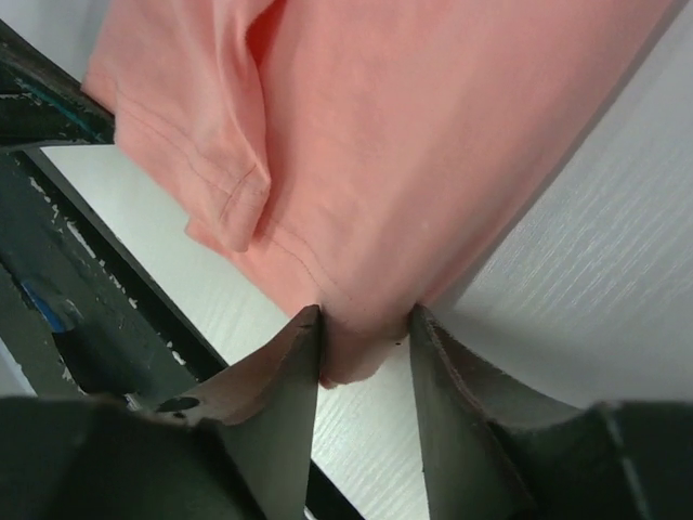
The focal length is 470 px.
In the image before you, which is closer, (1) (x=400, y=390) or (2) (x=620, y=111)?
(2) (x=620, y=111)

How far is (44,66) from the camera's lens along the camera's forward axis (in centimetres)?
20.3

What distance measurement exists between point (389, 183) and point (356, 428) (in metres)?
0.09

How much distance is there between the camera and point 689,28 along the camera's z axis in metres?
0.10

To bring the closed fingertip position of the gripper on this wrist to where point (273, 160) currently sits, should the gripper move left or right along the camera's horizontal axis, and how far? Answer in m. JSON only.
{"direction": "left", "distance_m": 0.033}

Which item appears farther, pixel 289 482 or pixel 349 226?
pixel 349 226

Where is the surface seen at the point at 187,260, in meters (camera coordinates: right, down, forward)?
(-0.072, 0.000, 0.216)

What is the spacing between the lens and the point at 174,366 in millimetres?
227

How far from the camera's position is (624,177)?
4.53 inches

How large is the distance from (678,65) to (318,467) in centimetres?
17.4

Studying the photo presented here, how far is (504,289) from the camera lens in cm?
13.5

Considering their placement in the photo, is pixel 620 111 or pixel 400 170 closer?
pixel 620 111

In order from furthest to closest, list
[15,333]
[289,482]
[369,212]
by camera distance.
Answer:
[15,333], [369,212], [289,482]

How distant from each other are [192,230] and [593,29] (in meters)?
0.15

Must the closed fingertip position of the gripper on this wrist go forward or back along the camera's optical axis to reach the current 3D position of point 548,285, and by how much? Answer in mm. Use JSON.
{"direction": "back", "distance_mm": 21}

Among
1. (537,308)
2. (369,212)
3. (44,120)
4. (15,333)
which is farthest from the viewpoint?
(15,333)

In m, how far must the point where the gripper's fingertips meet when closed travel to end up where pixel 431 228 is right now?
0.04

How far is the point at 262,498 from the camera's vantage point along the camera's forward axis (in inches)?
2.81

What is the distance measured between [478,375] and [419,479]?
0.288 ft

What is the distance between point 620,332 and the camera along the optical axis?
11.8 centimetres

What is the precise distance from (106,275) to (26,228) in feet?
0.28

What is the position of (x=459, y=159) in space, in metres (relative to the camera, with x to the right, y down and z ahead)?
(0.033, -0.029, 0.132)

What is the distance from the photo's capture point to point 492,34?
126 millimetres

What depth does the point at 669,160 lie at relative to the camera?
10.9 centimetres

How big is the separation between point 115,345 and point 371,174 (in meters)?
0.18

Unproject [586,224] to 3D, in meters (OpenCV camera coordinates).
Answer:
(0.064, -0.009, 0.121)

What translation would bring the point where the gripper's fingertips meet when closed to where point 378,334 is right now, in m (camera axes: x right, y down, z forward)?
(0.004, 0.006, 0.003)
